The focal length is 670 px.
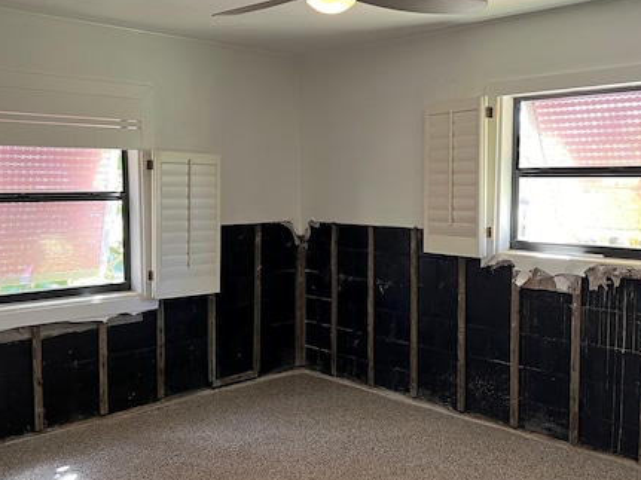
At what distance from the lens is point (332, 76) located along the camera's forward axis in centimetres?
508

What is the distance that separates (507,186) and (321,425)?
1.88 m

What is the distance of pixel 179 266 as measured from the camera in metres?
4.60

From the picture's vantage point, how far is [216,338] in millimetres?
4962

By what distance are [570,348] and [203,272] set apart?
2467mm

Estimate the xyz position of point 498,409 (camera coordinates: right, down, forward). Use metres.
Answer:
(1.12, 1.07, 4.15)

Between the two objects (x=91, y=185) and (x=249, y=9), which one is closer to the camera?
(x=249, y=9)

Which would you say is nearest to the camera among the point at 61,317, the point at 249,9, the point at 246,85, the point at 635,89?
the point at 249,9

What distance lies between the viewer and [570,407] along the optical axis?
3.77 meters

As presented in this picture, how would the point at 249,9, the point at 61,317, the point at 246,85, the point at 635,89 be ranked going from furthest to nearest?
the point at 246,85, the point at 61,317, the point at 635,89, the point at 249,9

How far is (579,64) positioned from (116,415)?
355cm

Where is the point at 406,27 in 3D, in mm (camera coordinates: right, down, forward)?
(543, -1334, 4190)

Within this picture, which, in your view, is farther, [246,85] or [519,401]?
[246,85]

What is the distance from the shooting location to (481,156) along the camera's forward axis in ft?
13.2

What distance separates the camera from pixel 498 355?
4116 millimetres

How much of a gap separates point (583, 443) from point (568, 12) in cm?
243

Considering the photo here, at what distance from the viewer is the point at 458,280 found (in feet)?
14.1

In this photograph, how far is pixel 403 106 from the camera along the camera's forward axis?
4586 millimetres

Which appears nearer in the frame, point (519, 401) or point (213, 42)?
point (519, 401)

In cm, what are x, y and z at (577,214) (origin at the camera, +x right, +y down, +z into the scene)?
(148, -15, 377)

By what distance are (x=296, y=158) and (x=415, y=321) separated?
5.47ft

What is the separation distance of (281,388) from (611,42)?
320 cm

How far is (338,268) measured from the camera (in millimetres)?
5135
